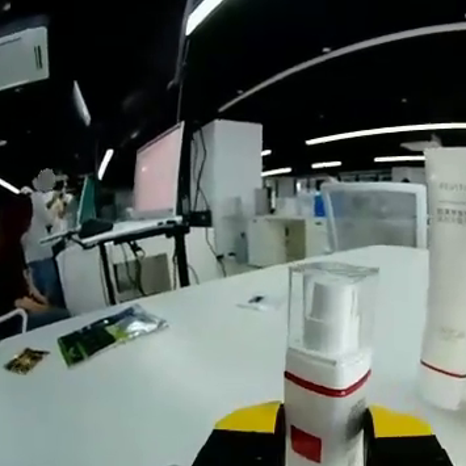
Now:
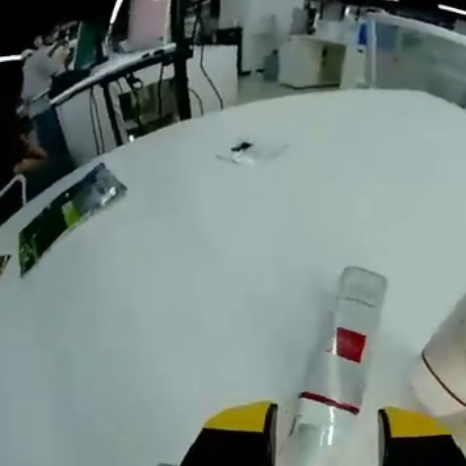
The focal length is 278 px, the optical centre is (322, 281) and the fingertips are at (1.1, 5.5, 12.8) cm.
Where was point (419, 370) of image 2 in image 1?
[423, 377]
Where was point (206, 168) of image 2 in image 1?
[230, 313]
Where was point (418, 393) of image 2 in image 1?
[425, 396]
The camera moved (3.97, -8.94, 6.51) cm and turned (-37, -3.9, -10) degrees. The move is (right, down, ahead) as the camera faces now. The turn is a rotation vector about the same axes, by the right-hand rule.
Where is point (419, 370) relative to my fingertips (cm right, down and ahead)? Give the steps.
Match in image 1: (423, 377)
Lens distortion: significant, but it mostly cancels in the depth
Without the rotation = (423, 377) rotated by (37, 3.9, 10) degrees = (440, 210)
Shift in y = 210 - 370 = -160 px
Pixels from centre = 210 - 281 = -71 px
Depth = (focal length * move down - pixels from centre * move ahead) / shift = (278 * (-8.94) - (-71) * 6.51) / (-160) = (-2485.32 - (-462.21)) / (-160) = -2023.11 / (-160) = 12.6 cm
Right of the camera ≈ 4.8 cm
Down from the camera ≈ 4.4 cm
From the fingertips = (right, down, depth) - fingertips = (4.8, 4.4, 12.6) - (1.1, 5.5, 12.8) = (3.7, -1.1, -0.2) cm
Between the fingers? maybe
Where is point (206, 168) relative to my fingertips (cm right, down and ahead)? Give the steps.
Match in image 1: (230, 313)
Lens distortion: too large to triangulate
Estimated depth ≈ 26.3 cm
Right of the camera ≈ -12.4 cm
Down from the camera ≈ -12.1 cm
From the fingertips = (right, down, depth) - fingertips = (-12.4, -12.1, 26.3) - (1.1, 5.5, 12.8) = (-13.5, -17.6, 13.5) cm
Between the fingers? no
